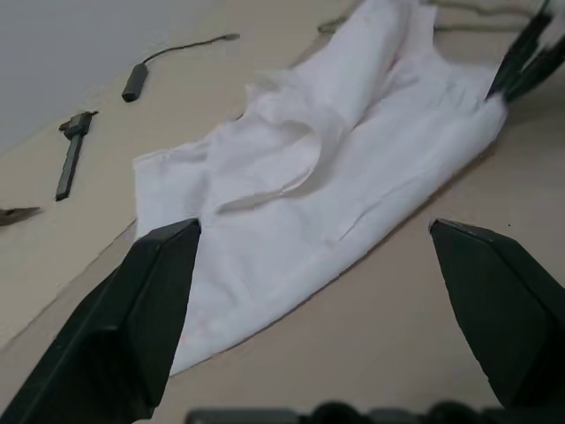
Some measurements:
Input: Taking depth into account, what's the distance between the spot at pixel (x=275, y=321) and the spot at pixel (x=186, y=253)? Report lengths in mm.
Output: It comes to 171 millimeters.
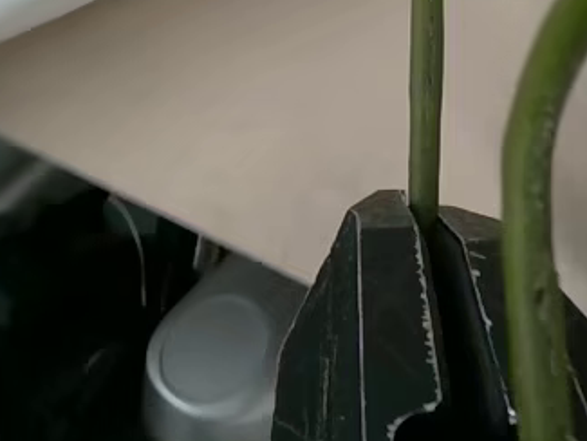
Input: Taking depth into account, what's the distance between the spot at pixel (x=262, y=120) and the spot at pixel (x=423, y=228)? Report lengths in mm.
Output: It comes to 103 millimeters.
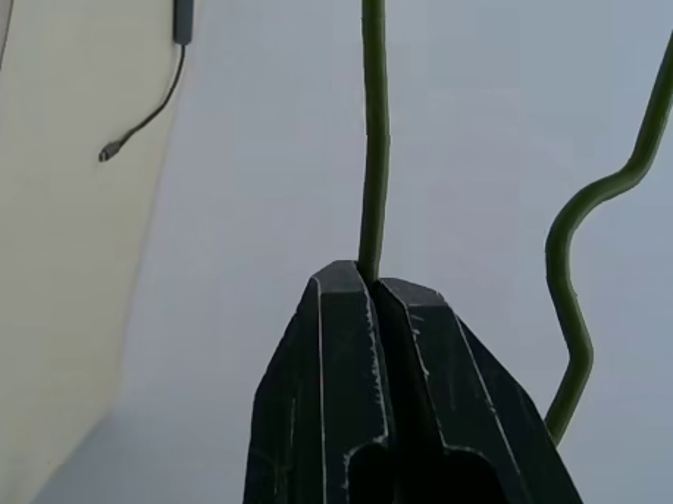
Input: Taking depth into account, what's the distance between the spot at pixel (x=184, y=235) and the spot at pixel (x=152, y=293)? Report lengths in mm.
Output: It comes to 75 millimeters.
